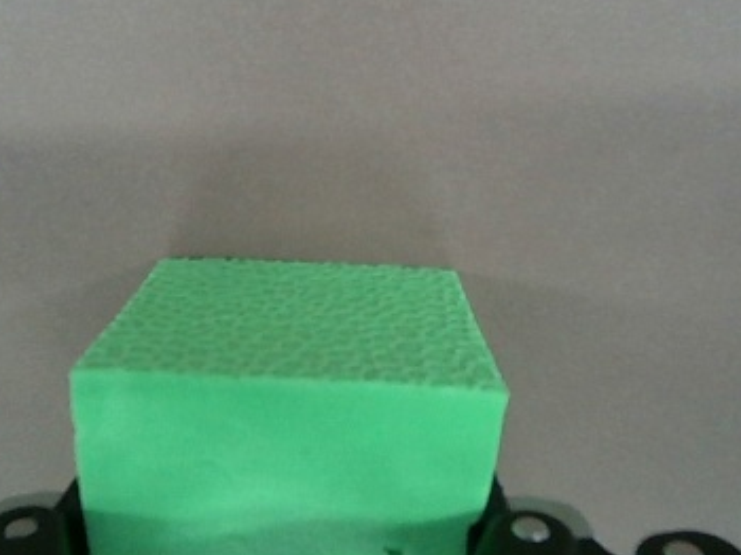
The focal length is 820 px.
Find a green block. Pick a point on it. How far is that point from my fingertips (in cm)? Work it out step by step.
Where the fingertips would meet: pixel (296, 482), depth ≈ 16.4 cm
Green block: pixel (286, 422), depth ≈ 11.3 cm
Forward = object depth − fingertip depth = 11.3 − 16.4 = -5.1 cm
Right of the fingertips ≈ 0.2 cm
Down from the fingertips ≈ -2.8 cm
Straight-line distance = √(forward² + right² + down²) = √((-5.1)² + 0.2² + (-2.8)²) = 5.8 cm
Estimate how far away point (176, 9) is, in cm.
15.9
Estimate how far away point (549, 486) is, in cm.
17.6
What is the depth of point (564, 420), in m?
0.173
